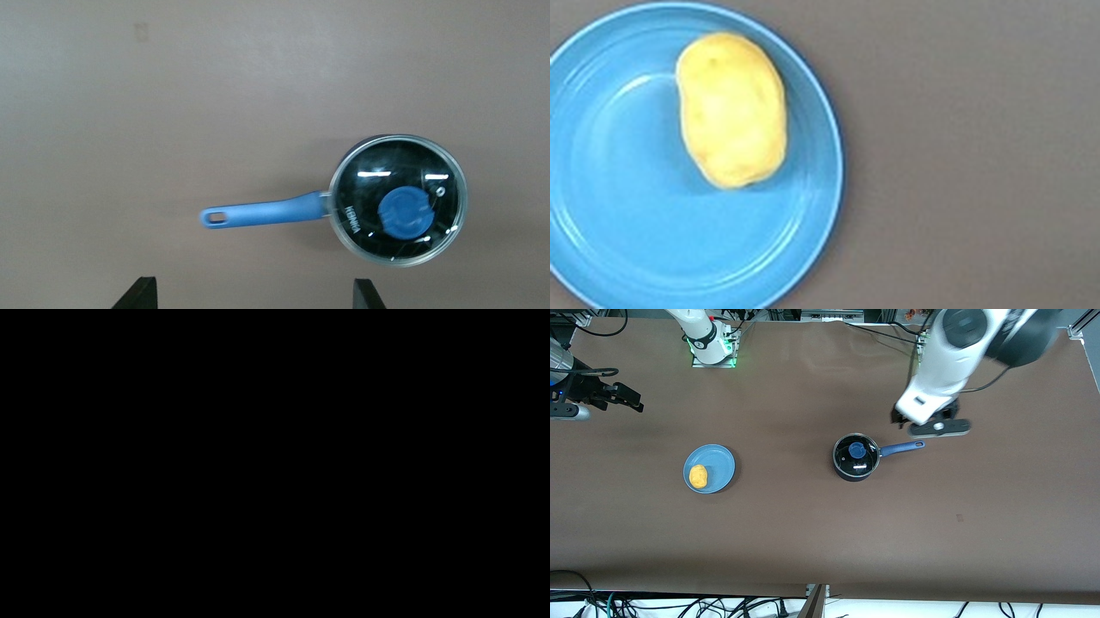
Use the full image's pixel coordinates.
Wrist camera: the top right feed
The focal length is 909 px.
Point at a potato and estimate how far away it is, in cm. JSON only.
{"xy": [733, 111], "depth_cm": 50.8}
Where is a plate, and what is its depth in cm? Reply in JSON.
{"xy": [649, 223], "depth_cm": 57.2}
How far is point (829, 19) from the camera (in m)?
0.549
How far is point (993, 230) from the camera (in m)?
0.569
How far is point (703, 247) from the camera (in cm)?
57.4
